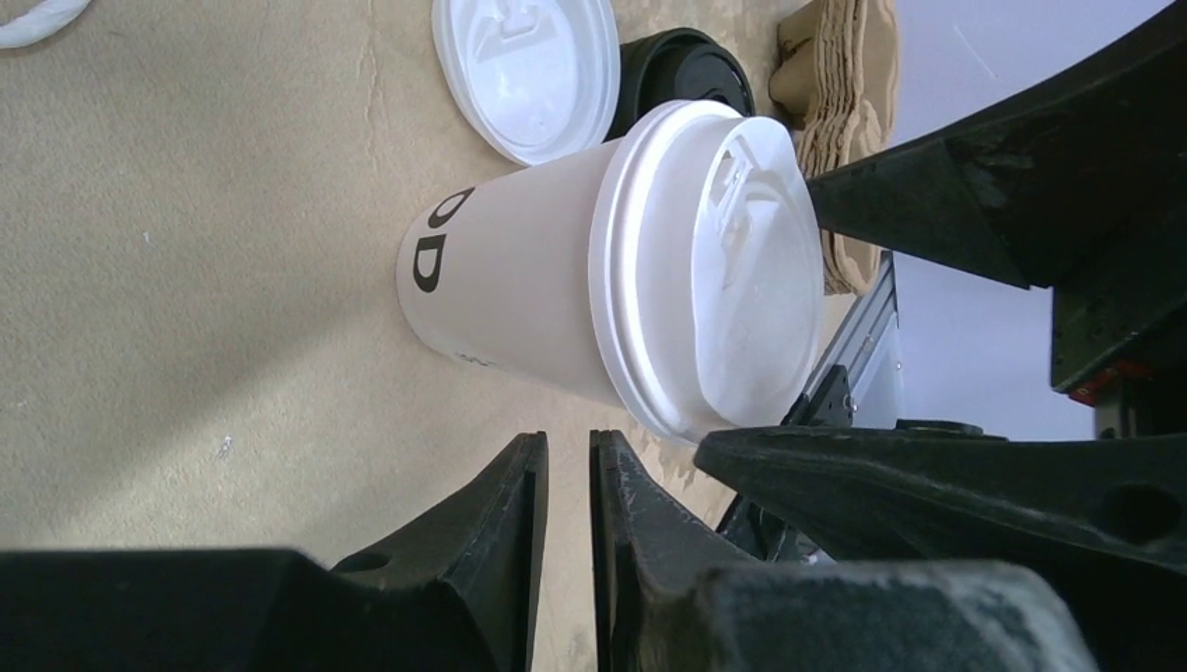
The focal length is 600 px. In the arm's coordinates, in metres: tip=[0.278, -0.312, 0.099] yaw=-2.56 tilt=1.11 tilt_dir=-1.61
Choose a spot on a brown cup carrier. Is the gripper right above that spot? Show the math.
Brown cup carrier: at (834, 80)
Where the gripper would land: (571, 443)
Error right in the image ~ 0.276 m
Error up in the image ~ 0.188 m
Image right, in the arm's axes = (cos(yaw), sin(yaw)) = (cos(-2.56), sin(-2.56)) = (-0.836, -0.549)
Image up, in the arm's axes = (-sin(yaw), cos(yaw)) = (0.549, -0.836)
Move = error right * image right + error up * image up = 0.276 * (-0.836, -0.549) + 0.188 * (0.549, -0.836) = (-0.128, -0.309) m
Target = tip + move = (0.278, -0.312) + (-0.128, -0.309) = (0.150, -0.621) m
Distance to move = sqrt((-0.128)**2 + (-0.309)**2) = 0.334 m
Lined up (within 0.02 m)? 0.334 >= 0.02, so no
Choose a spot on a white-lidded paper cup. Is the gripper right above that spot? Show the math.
White-lidded paper cup: at (612, 276)
Where the gripper would land: (571, 443)
Error right in the image ~ -0.009 m, after correcting for the viewing angle (in raw pixels, the point is right of the landing spot)
Error up in the image ~ 0.039 m
Image right, in the arm's axes = (cos(yaw), sin(yaw)) = (cos(-2.56), sin(-2.56)) = (-0.836, -0.549)
Image up, in the arm's axes = (-sin(yaw), cos(yaw)) = (0.549, -0.836)
Move = error right * image right + error up * image up = -0.009 * (-0.836, -0.549) + 0.039 * (0.549, -0.836) = (0.029, -0.028) m
Target = tip + move = (0.278, -0.312) + (0.029, -0.028) = (0.307, -0.340) m
Distance to move = sqrt(0.029**2 + (-0.028)**2) = 0.040 m
Lined up (within 0.02 m)? 0.040 >= 0.02, so no
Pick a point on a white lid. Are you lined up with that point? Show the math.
White lid: at (525, 49)
Where the gripper would land: (571, 443)
Error right in the image ~ 0.056 m, after correcting for the viewing angle (in raw pixels, the point is left of the landing spot)
Error up in the image ~ 0.140 m
Image right, in the arm's axes = (cos(yaw), sin(yaw)) = (cos(-2.56), sin(-2.56)) = (-0.836, -0.549)
Image up, in the arm's axes = (-sin(yaw), cos(yaw)) = (0.549, -0.836)
Move = error right * image right + error up * image up = 0.056 * (-0.836, -0.549) + 0.140 * (0.549, -0.836) = (0.030, -0.148) m
Target = tip + move = (0.278, -0.312) + (0.030, -0.148) = (0.308, -0.460) m
Distance to move = sqrt(0.030**2 + (-0.148)**2) = 0.151 m
Lined up (within 0.02 m)? 0.151 >= 0.02, so no
